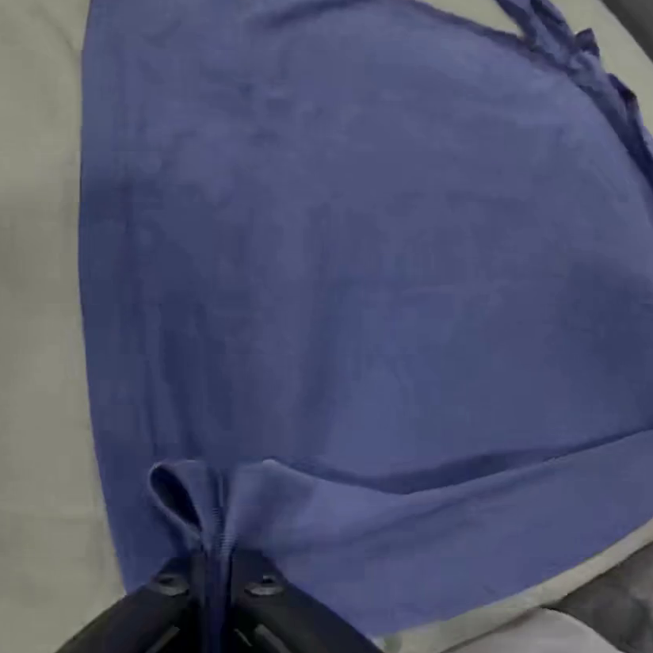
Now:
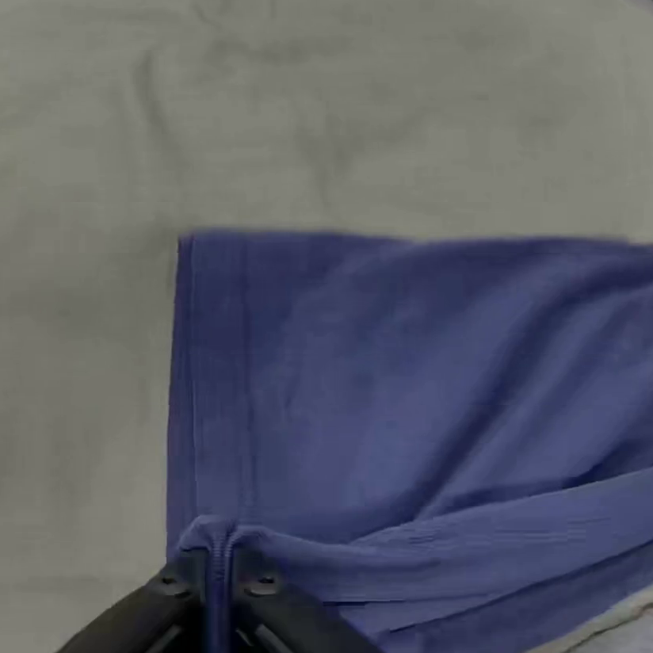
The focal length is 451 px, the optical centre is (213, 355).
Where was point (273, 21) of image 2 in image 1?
out of view
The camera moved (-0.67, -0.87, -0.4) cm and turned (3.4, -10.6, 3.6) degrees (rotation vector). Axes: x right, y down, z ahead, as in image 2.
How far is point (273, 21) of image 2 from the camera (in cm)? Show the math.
Match in image 1: out of view, so can't triangulate
Depth: about 24.3 cm
